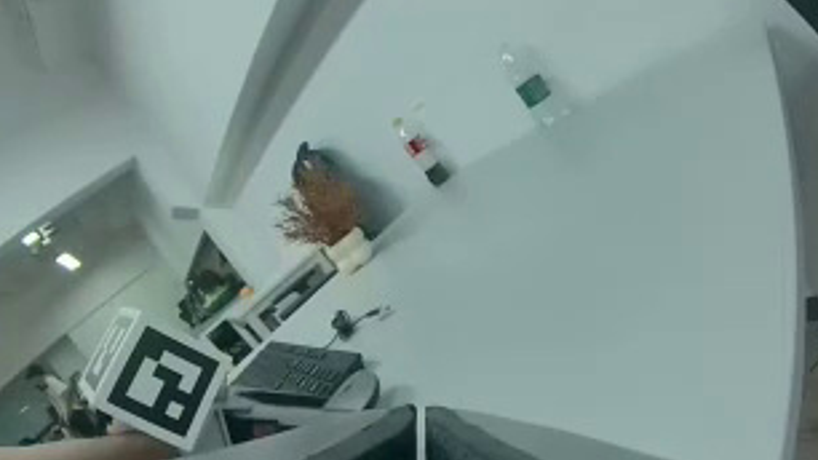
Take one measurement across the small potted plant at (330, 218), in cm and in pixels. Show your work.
Actual span ≈ 16.1 cm
Opposite edges: (314, 244), (352, 185)
Apparent span = √((352 - 314)² + (244 - 185)²) = 70 px
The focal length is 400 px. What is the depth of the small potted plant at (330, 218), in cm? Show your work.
Depth = focal length × actual span / apparent span = 400 × 16.1 / 70 = 92.0 cm
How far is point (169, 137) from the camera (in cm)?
247.3
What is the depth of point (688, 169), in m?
0.329
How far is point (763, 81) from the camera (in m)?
0.355
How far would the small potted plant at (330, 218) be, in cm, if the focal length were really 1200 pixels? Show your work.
Depth = focal length × actual span / apparent span = 1200 × 16.1 / 70 = 276.0 cm
